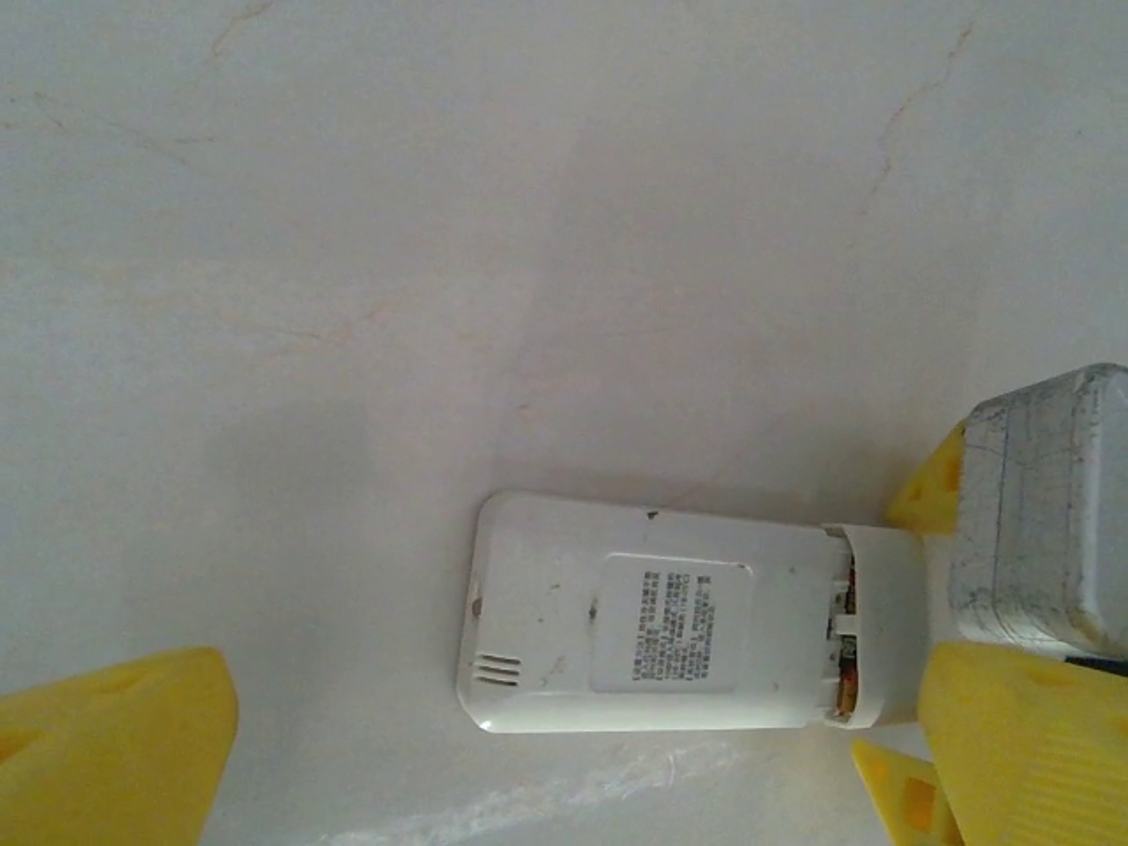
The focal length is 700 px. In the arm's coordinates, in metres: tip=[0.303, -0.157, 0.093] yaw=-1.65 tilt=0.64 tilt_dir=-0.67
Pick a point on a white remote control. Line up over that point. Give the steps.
White remote control: pixel (653, 617)
Spot straight below the gripper: (459, 598)
Offset right in the image ≈ 0.044 m
Offset up in the image ≈ -0.006 m
Image right, in the arm's axes = (cos(yaw), sin(yaw)) = (cos(-1.65), sin(-1.65)) = (-0.079, -0.997)
Image up, in the arm's axes = (-sin(yaw), cos(yaw)) = (0.997, -0.079)
Move = offset right * image right + offset up * image up = 0.044 * (-0.079, -0.997) + (-0.006) * (0.997, -0.079) = (-0.009, -0.043) m
New position = tip + move = (0.303, -0.157) + (-0.009, -0.043) = (0.294, -0.200) m
Distance to move = sqrt((-0.009)^2 + (-0.043)^2) = 0.044 m
Lined up before moving (within 0.02 m)? 0.044 >= 0.02, so no
